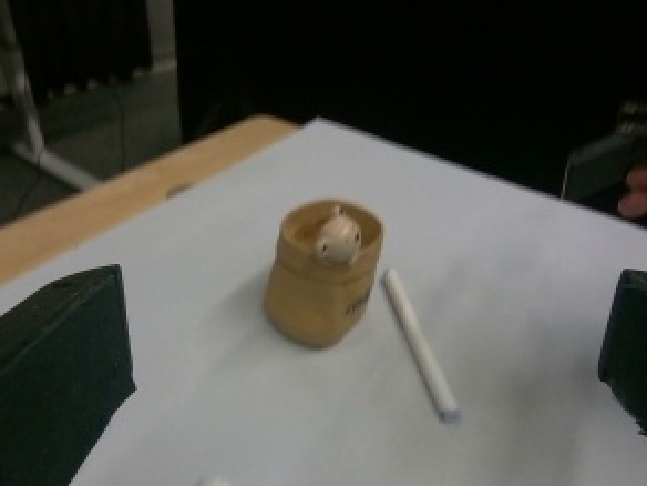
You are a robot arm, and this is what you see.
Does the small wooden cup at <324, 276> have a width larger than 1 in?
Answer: yes
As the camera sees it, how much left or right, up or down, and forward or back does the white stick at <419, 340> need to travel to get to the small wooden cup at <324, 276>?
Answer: left: 2.7 in, up: 1.9 in, back: 1.5 in
